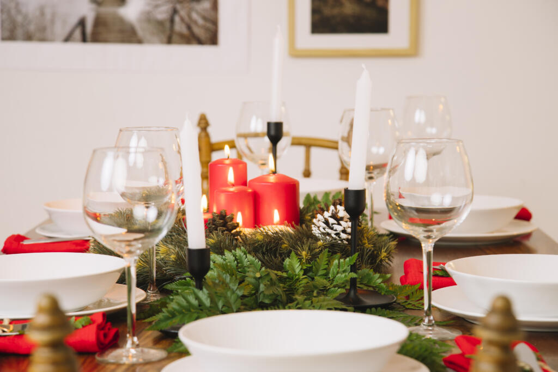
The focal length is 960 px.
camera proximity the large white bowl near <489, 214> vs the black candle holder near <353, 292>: The black candle holder.
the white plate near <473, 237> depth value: 1.55 m.
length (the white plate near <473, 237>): 0.26 m.
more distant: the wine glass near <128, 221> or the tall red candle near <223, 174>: The tall red candle.
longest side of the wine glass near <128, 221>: 0.22 m.
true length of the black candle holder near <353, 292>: 0.14 m.
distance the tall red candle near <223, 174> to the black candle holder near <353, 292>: 0.37 m.
